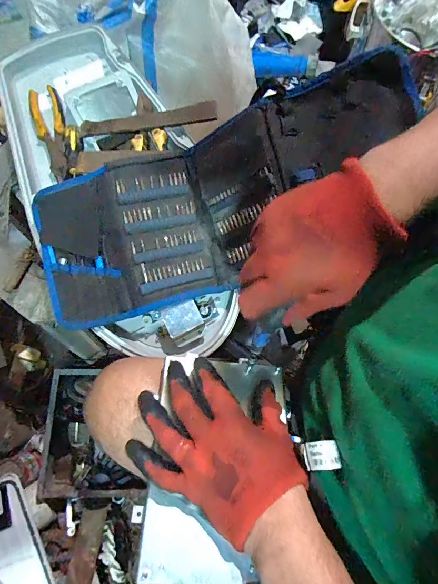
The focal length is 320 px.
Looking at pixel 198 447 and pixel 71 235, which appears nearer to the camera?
pixel 198 447

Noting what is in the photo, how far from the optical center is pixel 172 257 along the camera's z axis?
459 millimetres

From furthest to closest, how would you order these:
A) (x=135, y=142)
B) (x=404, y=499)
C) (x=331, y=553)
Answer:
(x=135, y=142) → (x=331, y=553) → (x=404, y=499)

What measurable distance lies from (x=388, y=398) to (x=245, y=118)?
0.354 metres

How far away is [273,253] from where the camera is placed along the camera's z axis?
0.233 metres

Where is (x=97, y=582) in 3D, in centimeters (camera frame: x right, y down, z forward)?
(-24.4, 58.3, 64.8)

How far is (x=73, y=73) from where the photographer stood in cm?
57.7

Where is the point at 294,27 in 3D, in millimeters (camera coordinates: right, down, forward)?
(223, -784, 955)

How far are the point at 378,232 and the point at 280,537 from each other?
22.7cm

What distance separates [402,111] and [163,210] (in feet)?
1.026

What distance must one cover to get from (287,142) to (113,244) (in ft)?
0.858

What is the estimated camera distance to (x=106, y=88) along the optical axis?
0.533 metres

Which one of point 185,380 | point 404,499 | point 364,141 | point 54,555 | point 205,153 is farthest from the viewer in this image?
point 54,555

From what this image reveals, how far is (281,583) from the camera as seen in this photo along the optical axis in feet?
0.733

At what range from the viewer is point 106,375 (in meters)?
0.382

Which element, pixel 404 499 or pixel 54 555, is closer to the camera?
pixel 404 499

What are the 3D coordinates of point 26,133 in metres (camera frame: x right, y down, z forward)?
(-0.322, -0.265, 0.541)

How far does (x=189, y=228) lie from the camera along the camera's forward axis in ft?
1.540

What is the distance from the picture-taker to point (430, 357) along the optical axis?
0.229 metres

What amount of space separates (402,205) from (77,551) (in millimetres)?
747

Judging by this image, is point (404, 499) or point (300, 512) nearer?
point (404, 499)

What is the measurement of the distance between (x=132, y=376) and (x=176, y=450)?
121mm

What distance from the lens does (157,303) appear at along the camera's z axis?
44.6 centimetres
